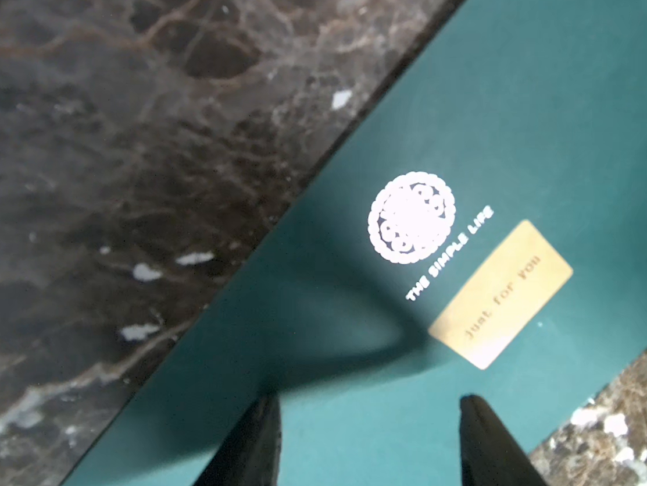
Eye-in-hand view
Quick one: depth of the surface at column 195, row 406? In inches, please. 3.8 inches from the camera.
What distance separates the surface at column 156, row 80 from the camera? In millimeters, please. Roughly 67 millimeters from the viewpoint.
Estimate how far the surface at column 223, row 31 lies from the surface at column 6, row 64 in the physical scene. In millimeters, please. roughly 33 millimeters
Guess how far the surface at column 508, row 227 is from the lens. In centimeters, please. 9.2 centimeters or so.
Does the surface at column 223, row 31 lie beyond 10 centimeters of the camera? No
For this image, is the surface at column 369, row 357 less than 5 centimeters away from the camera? No
